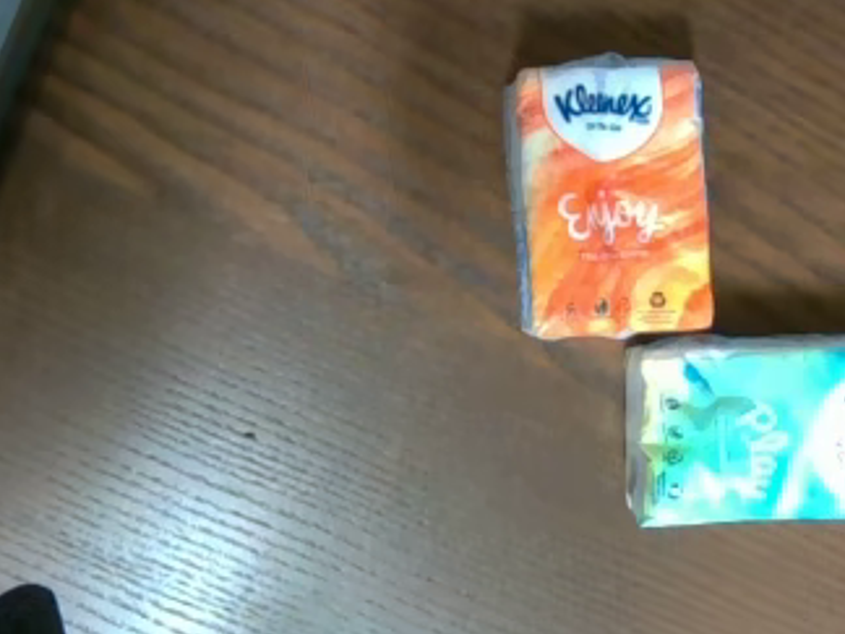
If the aim is to nudge the pale green packet at <757, 413> so it ends up further from the orange Kleenex pack, should the gripper contact the pale green packet at <757, 413> on its left or right side from the camera's perspective?
left

If I drag the orange Kleenex pack straight toward the pale green packet at <757, 413>, which way does it move in the image, right or left?
right

